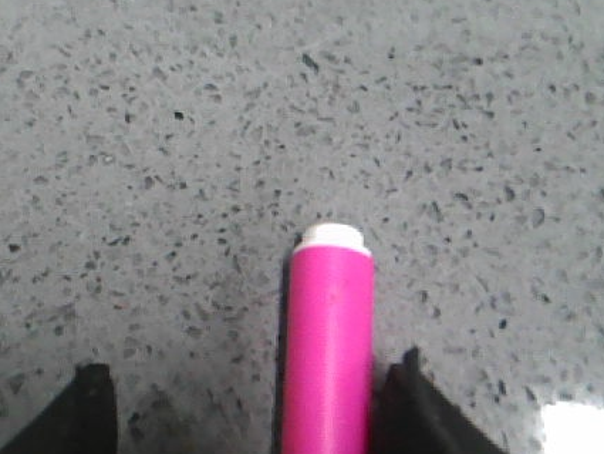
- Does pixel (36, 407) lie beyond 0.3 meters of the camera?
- No
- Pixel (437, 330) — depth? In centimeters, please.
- Roughly 13.4 centimeters.
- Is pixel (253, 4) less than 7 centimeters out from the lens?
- No
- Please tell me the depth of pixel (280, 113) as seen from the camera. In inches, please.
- Pixel (280, 113) sits about 6.0 inches away.
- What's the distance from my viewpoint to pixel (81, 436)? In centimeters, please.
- It's roughly 8.9 centimeters from the lens.
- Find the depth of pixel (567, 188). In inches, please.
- Its depth is about 5.6 inches.
